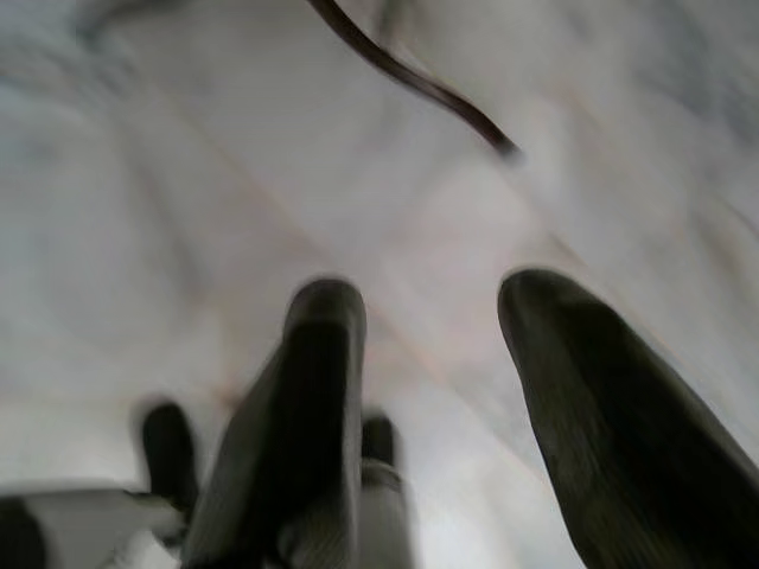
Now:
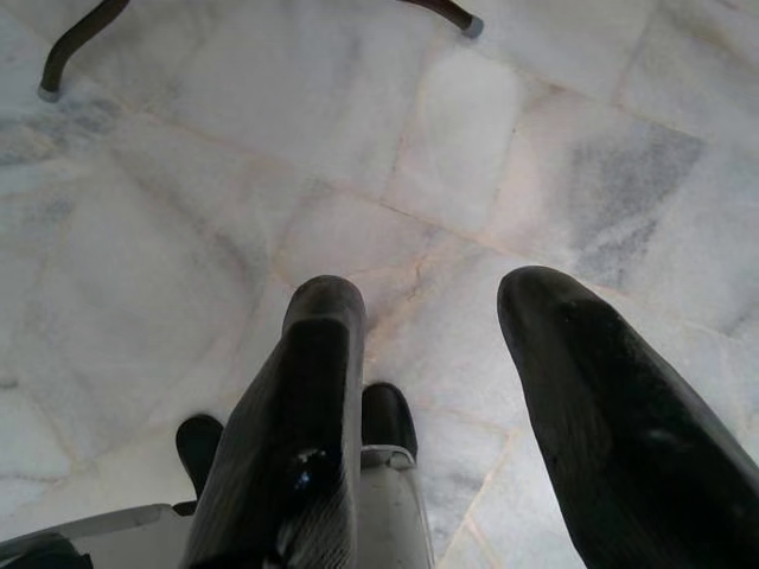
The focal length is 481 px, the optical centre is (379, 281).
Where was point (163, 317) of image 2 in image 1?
[99, 297]
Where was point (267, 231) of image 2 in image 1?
[228, 259]
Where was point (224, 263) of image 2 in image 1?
[176, 272]
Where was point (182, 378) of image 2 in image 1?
[91, 362]
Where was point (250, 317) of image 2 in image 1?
[178, 332]
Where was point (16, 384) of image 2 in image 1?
out of view
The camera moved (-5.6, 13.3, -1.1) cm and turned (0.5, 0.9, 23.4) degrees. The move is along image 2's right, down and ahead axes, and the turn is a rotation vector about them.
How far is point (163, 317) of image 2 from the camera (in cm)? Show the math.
Same point in image 1: (99, 297)
Lens distortion: small
Corrected for the turn = (99, 297) rotated by (-0.5, -0.9, -23.4) degrees = (119, 414)
Disparity in y = 414 − 317 = 97 px
Pixels from centre = 414 − 281 = 133 px
Depth = (focal length × move down − pixels from centre × move ahead) ÷ disparity = (481 × 13.3 − 133 × (-1.1)) ÷ 97 = (6397.3 − (-146.3)) ÷ 97 = 6543.6 ÷ 97 = 67.5 cm
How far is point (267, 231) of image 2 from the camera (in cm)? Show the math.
Same point in image 1: (228, 259)
Lens distortion: small
Corrected for the turn = (228, 259) rotated by (-0.5, -0.9, -23.4) degrees = (224, 327)
Disparity in y = 327 − 231 = 96 px
Pixels from centre = 327 − 281 = 46 px
Depth = (focal length × move down − pixels from centre × move ahead) ÷ disparity = (481 × 13.3 − 46 × (-1.1)) ÷ 96 = (6397.3 − (-50.6)) ÷ 96 = 6447.9 ÷ 96 = 67.2 cm
